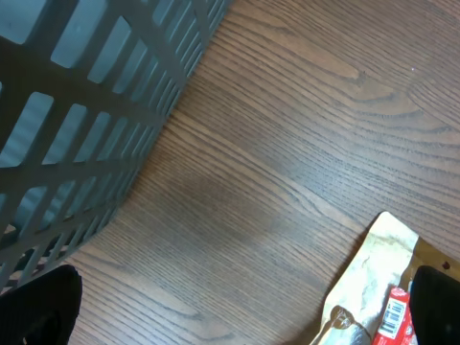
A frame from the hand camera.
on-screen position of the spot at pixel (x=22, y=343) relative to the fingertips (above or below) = Below.
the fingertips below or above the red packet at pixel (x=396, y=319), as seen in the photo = Above.
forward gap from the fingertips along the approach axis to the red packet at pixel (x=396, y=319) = 12.2cm.
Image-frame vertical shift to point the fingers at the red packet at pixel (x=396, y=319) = Down.
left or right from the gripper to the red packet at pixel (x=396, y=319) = Right.
